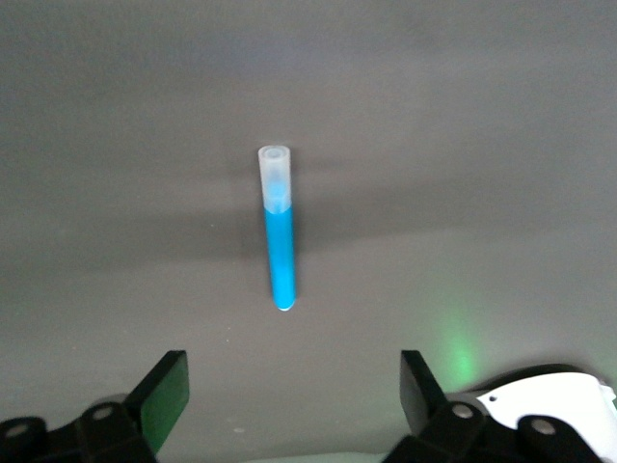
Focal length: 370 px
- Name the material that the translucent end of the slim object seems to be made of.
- Translucent plastic
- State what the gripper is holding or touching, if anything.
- The gripper isn't holding anything; its jaws are open and empty.
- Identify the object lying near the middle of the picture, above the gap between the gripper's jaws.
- It is a slim, bright blue tube-shaped object with a translucent whitish top.
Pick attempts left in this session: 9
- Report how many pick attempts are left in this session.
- There are 9 pick attempts left in this session.
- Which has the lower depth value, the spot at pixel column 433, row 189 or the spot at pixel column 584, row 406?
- the spot at pixel column 433, row 189
